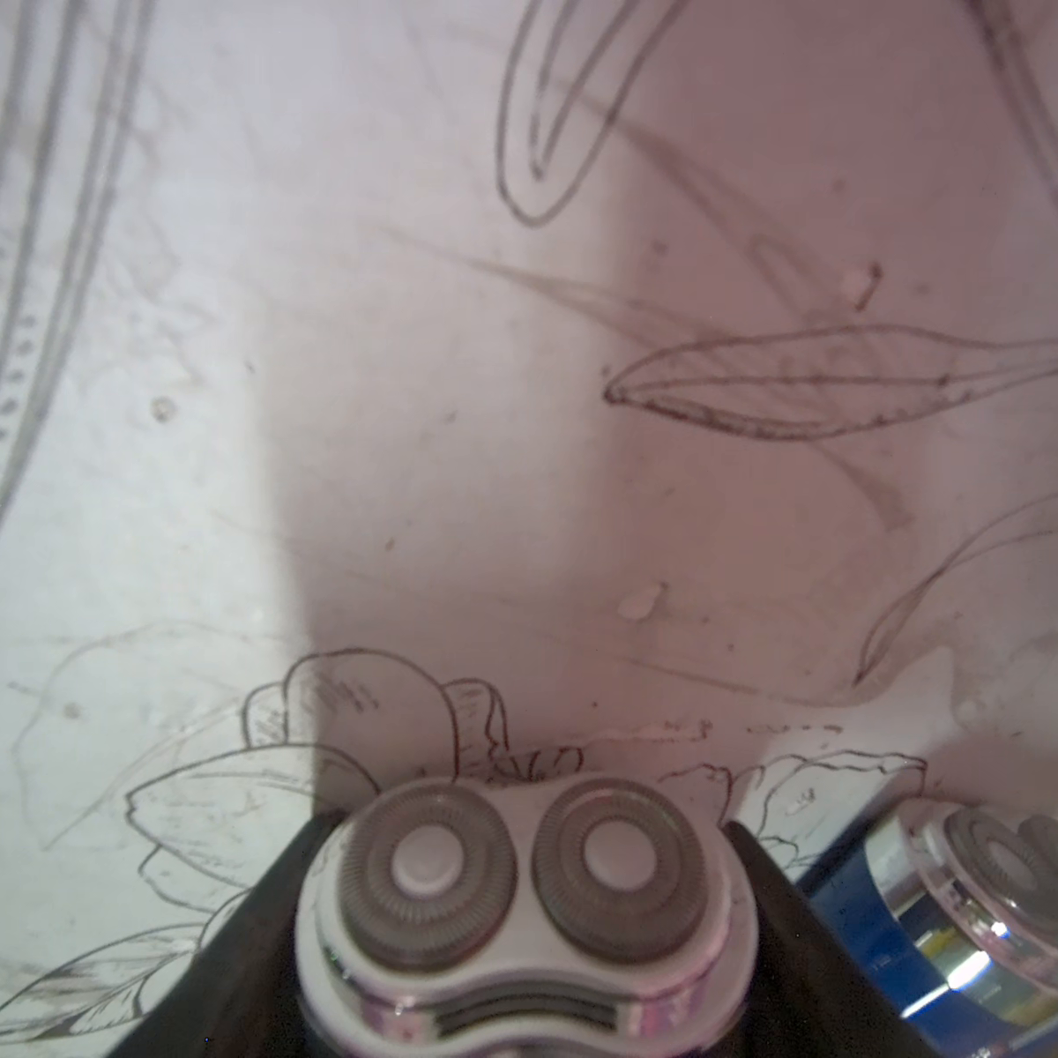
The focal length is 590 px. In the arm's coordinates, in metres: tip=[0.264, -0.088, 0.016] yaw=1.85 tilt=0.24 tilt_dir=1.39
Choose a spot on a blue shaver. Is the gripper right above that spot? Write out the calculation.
Blue shaver: at (517, 878)
Going straight down, the gripper lands at: (517, 800)
Error right in the picture ~ -0.005 m
Error up in the picture ~ 0.024 m, ignoring height (the point only appears below the landing spot because of the viewpoint)
Picture right, in the arm's axes = (cos(yaw), sin(yaw)) = (cos(1.85), sin(1.85)) = (-0.276, 0.961)
Picture up, in the arm's axes = (-sin(yaw), cos(yaw)) = (-0.961, -0.276)
Move = error right * picture right + error up * picture up = -0.005 * (-0.276, 0.961) + 0.024 * (-0.961, -0.276) = (-0.022, -0.011) m
Goal = tip + move = (0.264, -0.088) + (-0.022, -0.011) = (0.242, -0.099) m
Length of the move = sqrt((-0.022)**2 + (-0.011)**2) = 0.025 m
Lined up (within 0.02 m)? 0.025 >= 0.02, so no
